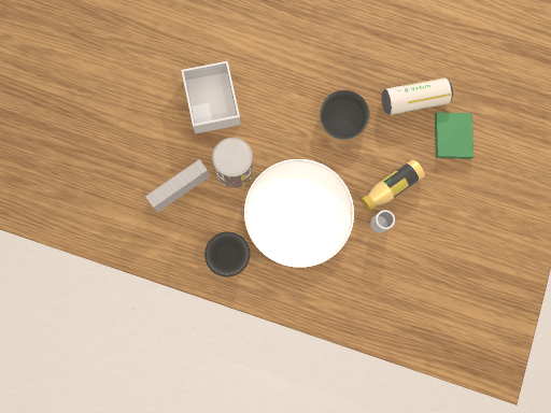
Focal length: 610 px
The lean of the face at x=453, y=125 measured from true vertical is 90 degrees.
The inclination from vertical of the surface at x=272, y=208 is 90 degrees.
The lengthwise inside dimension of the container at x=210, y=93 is 11.1 centimetres.
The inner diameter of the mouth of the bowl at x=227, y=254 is 7.7 centimetres.
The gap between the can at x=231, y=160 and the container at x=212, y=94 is 5.4 centimetres.
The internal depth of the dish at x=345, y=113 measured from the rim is 3.2 centimetres.
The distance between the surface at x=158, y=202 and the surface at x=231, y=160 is 16.4 centimetres.
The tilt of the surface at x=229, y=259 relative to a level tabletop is 0 degrees.
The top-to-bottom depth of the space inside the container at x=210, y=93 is 4.6 centimetres.
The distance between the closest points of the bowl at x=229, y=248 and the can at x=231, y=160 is 9.3 centimetres.
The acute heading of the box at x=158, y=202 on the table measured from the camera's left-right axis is 36 degrees.
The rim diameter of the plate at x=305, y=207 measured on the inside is 21.0 centimetres.
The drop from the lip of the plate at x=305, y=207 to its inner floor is 1.9 centimetres.
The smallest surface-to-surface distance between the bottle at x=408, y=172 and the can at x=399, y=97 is 9.9 centimetres.
